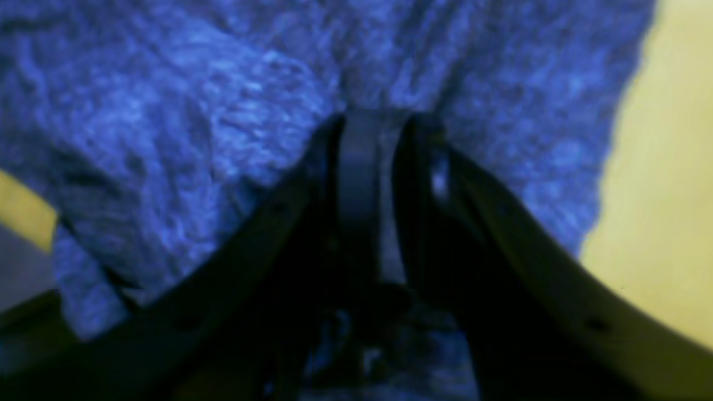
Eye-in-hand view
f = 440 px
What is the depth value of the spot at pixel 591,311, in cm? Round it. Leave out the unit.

6

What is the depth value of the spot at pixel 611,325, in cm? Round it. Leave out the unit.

6

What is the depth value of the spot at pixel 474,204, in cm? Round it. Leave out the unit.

8

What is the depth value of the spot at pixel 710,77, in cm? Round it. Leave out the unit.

13

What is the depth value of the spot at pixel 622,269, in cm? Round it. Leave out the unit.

14

